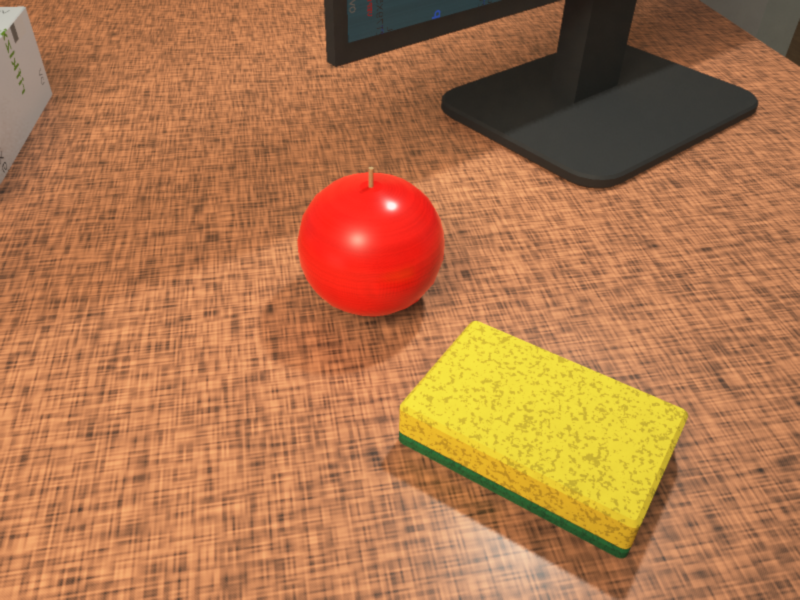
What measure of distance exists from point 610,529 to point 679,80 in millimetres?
454

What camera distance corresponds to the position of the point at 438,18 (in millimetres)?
415

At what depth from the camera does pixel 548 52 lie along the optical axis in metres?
0.668

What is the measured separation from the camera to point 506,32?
705 mm

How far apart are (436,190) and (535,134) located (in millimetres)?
98

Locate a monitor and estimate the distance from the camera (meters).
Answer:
[570, 109], 0.556 meters

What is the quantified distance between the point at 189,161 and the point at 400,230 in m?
0.229

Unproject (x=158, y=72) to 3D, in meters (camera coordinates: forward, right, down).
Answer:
(0.615, -0.206, -0.194)

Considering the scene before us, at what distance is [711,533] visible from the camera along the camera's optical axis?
0.289 meters

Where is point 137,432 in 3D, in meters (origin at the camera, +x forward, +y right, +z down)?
(0.321, -0.117, 0.059)

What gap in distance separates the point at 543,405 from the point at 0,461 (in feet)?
0.765

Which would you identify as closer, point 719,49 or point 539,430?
point 539,430

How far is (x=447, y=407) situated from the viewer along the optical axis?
305 millimetres

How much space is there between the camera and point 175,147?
51.7 centimetres

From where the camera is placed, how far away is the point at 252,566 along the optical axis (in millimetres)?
274

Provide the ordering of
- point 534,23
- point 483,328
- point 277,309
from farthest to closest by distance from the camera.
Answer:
point 534,23 > point 277,309 > point 483,328

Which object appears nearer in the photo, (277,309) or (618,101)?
(277,309)

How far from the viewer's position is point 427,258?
350 mm
